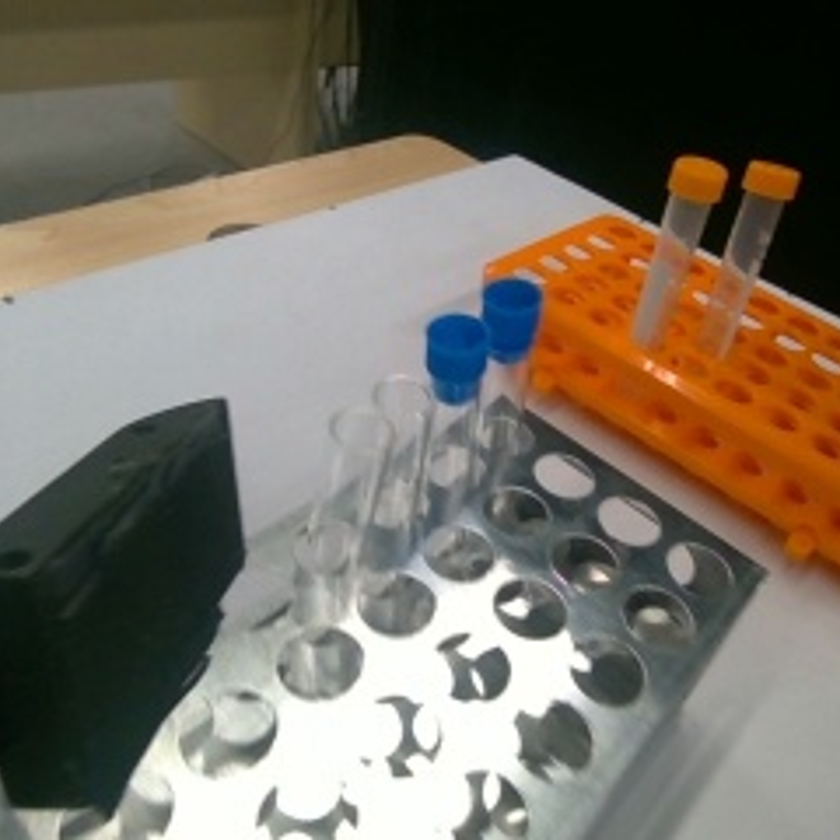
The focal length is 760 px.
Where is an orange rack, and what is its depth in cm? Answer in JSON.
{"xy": [796, 421], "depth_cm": 32.2}
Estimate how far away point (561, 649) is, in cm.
18.0
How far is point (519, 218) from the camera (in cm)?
52.9
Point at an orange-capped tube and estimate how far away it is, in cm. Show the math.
Location: (698, 176)
Edges: (643, 343), (705, 157)
Apparent span = √((705 − 643)² + (343 − 157)²) = 196 px
Physical span ≈ 8.1 cm
Depth = focal length × physical span ÷ apparent span = 760 × 8.1 ÷ 196 = 31.4 cm
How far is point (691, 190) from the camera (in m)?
0.293
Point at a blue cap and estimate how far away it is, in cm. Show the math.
Location: (456, 330)
Edges: (458, 316), (458, 400)
Apparent span = 400 − 316 = 84 px
Physical span ≈ 2.1 cm
Depth = focal length × physical span ÷ apparent span = 760 × 2.1 ÷ 84 = 19.0 cm
